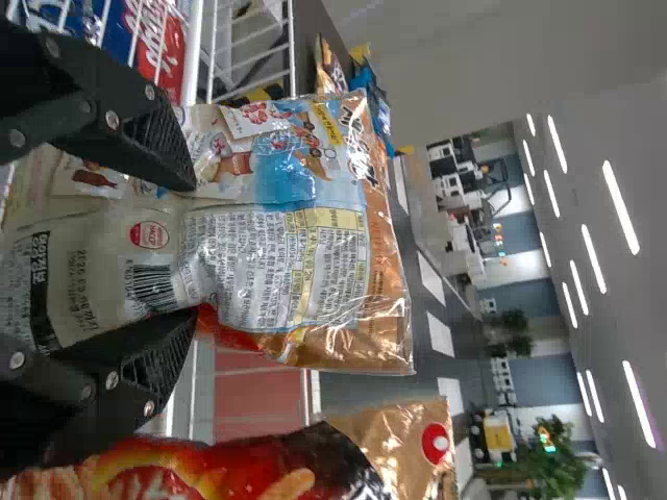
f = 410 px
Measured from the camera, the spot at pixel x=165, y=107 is 0.13 m away.
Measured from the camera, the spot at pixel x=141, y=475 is 0.15 m away.
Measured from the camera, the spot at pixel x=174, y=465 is 0.16 m away.
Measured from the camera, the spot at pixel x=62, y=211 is 0.14 m away.
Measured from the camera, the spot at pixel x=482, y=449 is 5.95 m away.
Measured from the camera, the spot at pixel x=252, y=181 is 0.15 m away.
